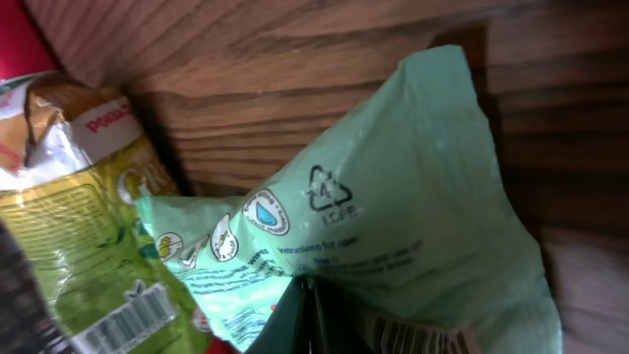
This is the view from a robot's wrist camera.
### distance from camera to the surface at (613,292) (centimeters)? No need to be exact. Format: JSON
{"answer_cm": 7}

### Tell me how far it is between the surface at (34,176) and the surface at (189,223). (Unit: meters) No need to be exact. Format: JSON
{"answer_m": 0.05}

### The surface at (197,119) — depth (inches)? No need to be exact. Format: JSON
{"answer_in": 5}

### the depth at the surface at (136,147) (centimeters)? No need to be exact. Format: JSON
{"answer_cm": 13}

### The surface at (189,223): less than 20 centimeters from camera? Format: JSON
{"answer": true}

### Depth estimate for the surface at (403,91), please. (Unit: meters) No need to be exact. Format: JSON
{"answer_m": 0.06}

